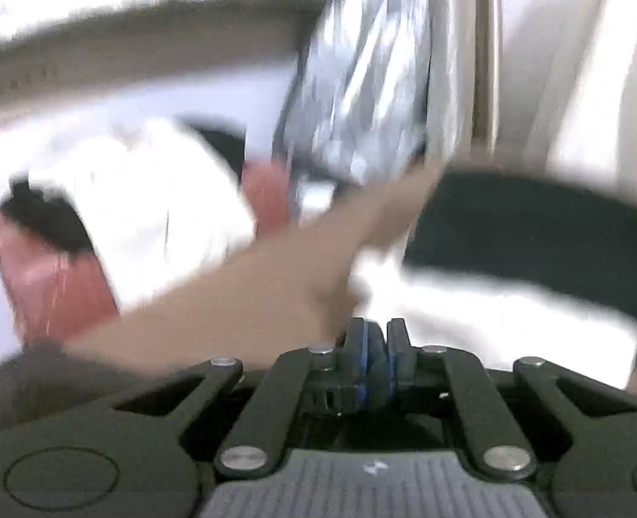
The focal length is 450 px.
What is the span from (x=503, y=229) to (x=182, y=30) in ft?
2.27

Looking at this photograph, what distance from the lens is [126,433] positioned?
6.9cm

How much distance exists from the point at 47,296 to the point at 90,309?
0.06 metres

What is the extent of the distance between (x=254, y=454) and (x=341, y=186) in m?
1.00

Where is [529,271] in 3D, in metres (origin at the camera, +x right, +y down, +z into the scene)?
(0.192, 0.013, 0.391)

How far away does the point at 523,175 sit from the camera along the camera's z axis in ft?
1.62

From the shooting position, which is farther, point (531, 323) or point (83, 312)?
point (83, 312)

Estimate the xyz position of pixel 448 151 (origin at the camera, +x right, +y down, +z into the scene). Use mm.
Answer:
(359, -299, 1218)

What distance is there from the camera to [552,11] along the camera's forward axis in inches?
43.08

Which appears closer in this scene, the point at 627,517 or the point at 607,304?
the point at 627,517

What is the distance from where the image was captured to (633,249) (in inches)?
15.58

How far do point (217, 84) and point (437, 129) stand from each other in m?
0.63

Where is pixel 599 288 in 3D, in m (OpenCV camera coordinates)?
(0.262, 0.031, 0.374)

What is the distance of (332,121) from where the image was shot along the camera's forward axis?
961 millimetres

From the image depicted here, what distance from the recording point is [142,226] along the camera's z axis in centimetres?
50.9

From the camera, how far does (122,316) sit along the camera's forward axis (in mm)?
467

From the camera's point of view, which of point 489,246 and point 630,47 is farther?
point 630,47

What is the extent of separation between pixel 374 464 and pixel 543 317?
13.27 inches

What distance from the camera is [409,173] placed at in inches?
30.11

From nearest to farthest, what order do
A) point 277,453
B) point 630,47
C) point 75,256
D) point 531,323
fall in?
point 277,453 < point 531,323 < point 75,256 < point 630,47

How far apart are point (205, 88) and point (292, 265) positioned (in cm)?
51.3

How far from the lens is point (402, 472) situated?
2.41 inches

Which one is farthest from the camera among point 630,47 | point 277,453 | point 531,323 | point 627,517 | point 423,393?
point 630,47
